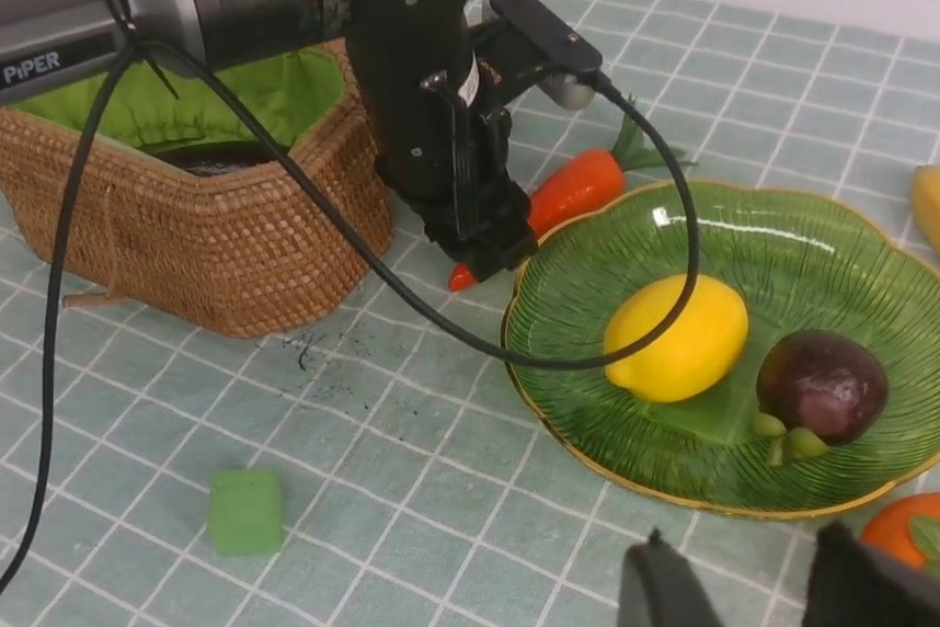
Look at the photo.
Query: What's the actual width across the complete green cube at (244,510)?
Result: Somewhere near 4.1 cm.
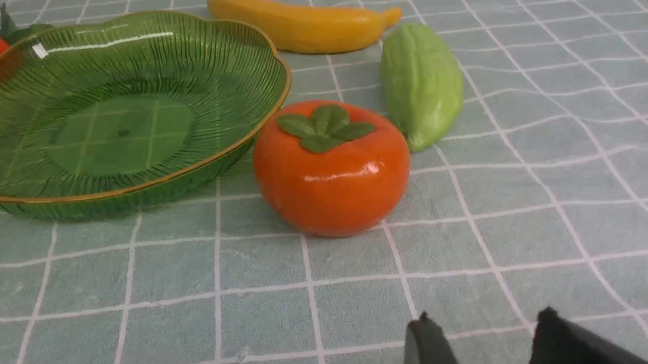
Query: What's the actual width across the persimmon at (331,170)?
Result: Somewhere near 8.4 cm.
